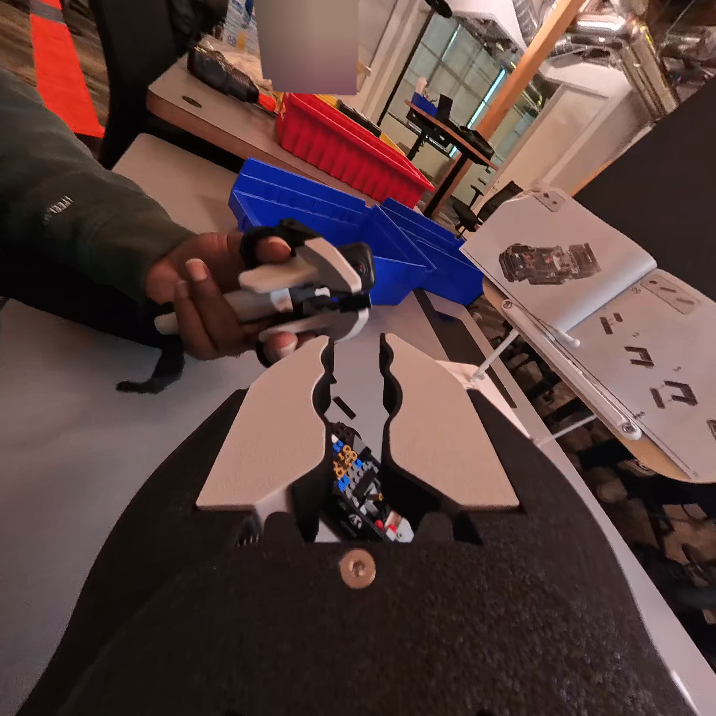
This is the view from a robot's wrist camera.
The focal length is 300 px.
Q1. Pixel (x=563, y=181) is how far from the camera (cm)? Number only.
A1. 442.9

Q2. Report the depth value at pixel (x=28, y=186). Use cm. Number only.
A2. 21.4

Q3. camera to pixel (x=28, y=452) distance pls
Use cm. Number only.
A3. 19.1

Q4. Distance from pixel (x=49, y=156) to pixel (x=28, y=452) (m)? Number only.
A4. 0.211

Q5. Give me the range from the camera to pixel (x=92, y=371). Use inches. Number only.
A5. 9.5

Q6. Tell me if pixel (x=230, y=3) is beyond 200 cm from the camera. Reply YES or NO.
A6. NO

